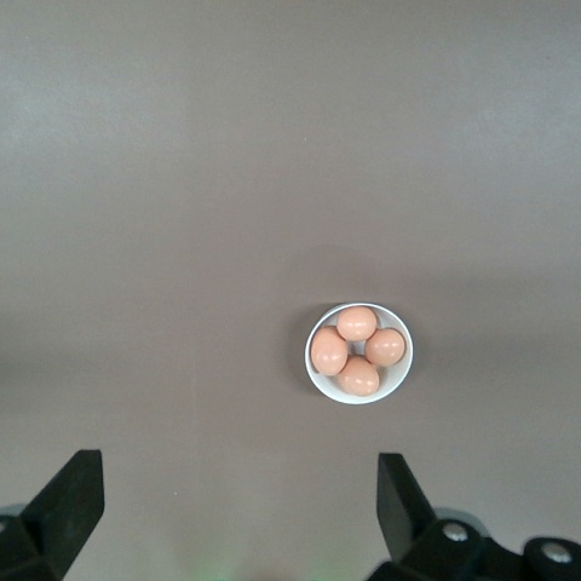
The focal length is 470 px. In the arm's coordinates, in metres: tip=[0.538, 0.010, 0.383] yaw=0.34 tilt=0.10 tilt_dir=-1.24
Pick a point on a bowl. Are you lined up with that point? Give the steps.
Bowl: pixel (360, 354)
Where the gripper would land: (262, 271)
Gap right in the picture: about 0.111 m
Gap up in the picture: about -0.094 m
Picture right, in the arm's axes = (cos(yaw), sin(yaw)) = (cos(0.34), sin(0.34)) = (0.943, 0.333)
Picture up, in the arm's axes = (-sin(yaw), cos(yaw)) = (-0.333, 0.943)
Move = gap right * picture right + gap up * picture up = 0.111 * (0.943, 0.333) + (-0.094) * (-0.333, 0.943) = (0.136, -0.052) m
Target = tip + move = (0.538, 0.010) + (0.136, -0.052) = (0.674, -0.042) m
Length of the move = sqrt(0.136^2 + (-0.052)^2) = 0.146 m
Lined up (within 0.02 m)? 0.146 >= 0.02, so no
